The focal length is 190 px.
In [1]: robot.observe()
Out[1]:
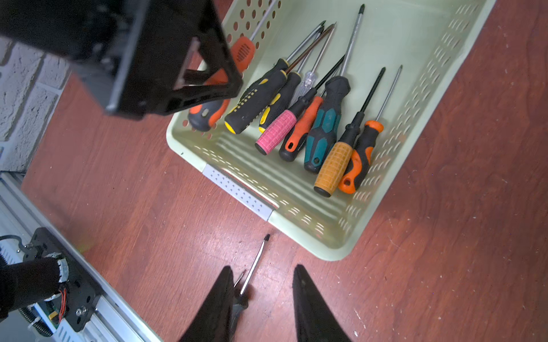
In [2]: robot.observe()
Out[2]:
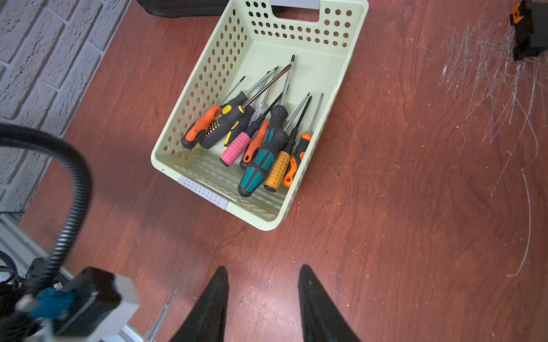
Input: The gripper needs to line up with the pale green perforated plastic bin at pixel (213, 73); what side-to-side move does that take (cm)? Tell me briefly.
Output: Should be 9.6 centimeters to the left.
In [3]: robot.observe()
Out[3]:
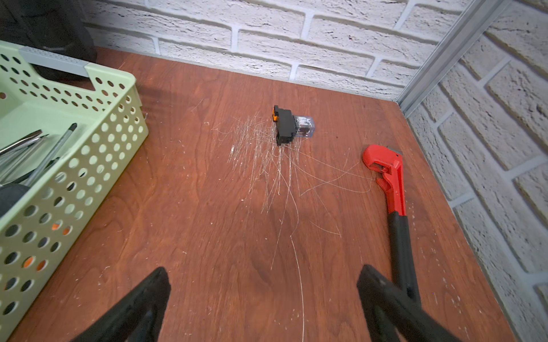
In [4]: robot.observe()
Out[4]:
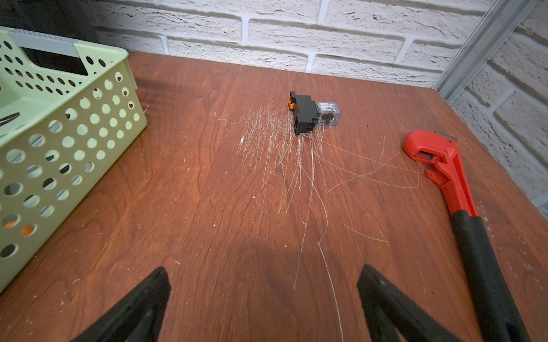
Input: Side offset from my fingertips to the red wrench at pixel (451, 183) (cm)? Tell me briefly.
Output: My estimate is 20.0 centimeters to the right.
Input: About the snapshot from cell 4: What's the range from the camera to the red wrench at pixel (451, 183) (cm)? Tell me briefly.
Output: Approximately 20.9 centimeters.
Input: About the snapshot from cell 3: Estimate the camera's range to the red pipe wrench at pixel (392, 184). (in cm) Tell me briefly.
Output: Somewhere near 28.4 centimeters.
